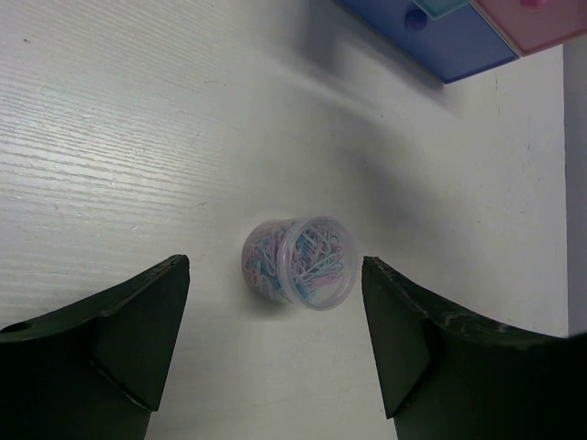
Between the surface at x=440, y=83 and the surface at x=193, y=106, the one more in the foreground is the surface at x=193, y=106.
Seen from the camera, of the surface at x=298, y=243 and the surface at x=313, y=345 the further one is the surface at x=313, y=345.
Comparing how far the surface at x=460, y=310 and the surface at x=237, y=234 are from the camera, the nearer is the surface at x=460, y=310.
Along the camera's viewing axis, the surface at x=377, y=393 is 32.4 centimetres out.
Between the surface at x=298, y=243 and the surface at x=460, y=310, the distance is 13.8 centimetres.
